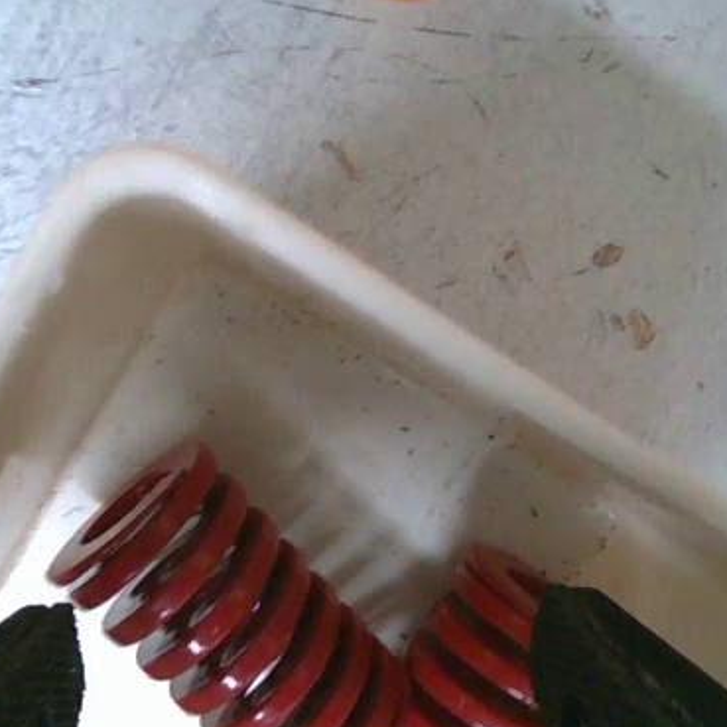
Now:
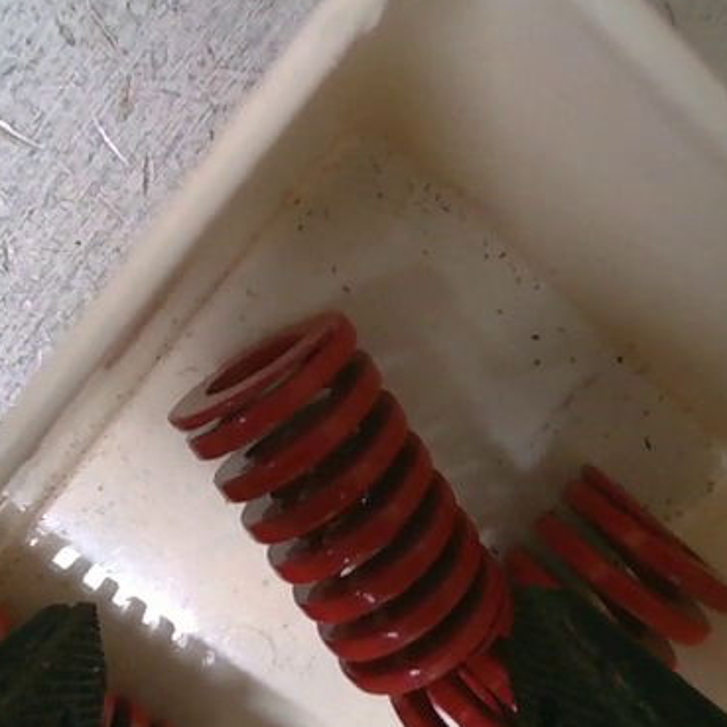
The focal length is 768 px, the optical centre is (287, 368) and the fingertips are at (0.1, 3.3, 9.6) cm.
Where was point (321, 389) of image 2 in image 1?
[188, 519]
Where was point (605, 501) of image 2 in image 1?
[486, 590]
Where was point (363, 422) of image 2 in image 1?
[236, 541]
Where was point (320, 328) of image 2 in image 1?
[179, 462]
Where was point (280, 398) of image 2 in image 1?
[145, 543]
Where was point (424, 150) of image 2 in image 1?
[258, 277]
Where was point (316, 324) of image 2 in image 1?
[178, 456]
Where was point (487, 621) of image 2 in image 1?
[386, 720]
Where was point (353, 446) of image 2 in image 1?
[230, 567]
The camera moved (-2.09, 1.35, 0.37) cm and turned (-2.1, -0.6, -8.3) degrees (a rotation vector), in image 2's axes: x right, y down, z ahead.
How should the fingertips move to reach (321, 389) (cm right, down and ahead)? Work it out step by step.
In image 1: (188, 519)
Lens distortion: small
With the camera's turn undone = (188, 519) rotated by (2.1, 0.6, 8.3) degrees = (178, 475)
Disparity in x = 178 - 321 = -143 px
Pixels from centre = 178 - 287 = -109 px
Depth = (focal length * move right - pixels from centre * move ahead) / disparity = (768 * (-2.09) - (-109) * 0.37) / (-143) = (-1605.12 - (-40.33)) / (-143) = -1564.79 / (-143) = 10.9 cm
Right of the camera = (x - centre x) * depth / focal length = (321 - 287) * 10.9 / 768 = 0.5 cm
Down from the camera = (y - centre y) * depth / focal length = (389 - 368) * 10.9 / 768 = 0.3 cm
From the fingertips = (right, down, depth) - fingertips = (0.5, 0.3, 10.9) - (0.1, 3.3, 9.6) = (0.4, -3.0, 1.3) cm
Between the fingers? no
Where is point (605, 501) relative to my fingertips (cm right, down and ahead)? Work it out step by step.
In image 1: (486, 590)
Lens distortion: small
With the camera's turn undone = (486, 590) rotated by (2.1, 0.6, 8.3) degrees = (461, 587)
Disparity in x = 461 - 605 = -144 px
Pixels from centre = 461 - 287 = 174 px
Depth = (focal length * move right - pixels from centre * move ahead) / disparity = (768 * (-2.09) - 174 * 0.37) / (-144) = (-1605.12 - 64.38) / (-144) = -1669.5 / (-144) = 11.6 cm
Right of the camera = (x - centre x) * depth / focal length = (605 - 287) * 11.6 / 768 = 4.8 cm
Down from the camera = (y - centre y) * depth / focal length = (501 - 368) * 11.6 / 768 = 2.0 cm
From the fingertips = (right, down, depth) - fingertips = (4.8, 2.0, 11.6) - (0.1, 3.3, 9.6) = (4.7, -1.3, 2.0) cm
Between the fingers? no
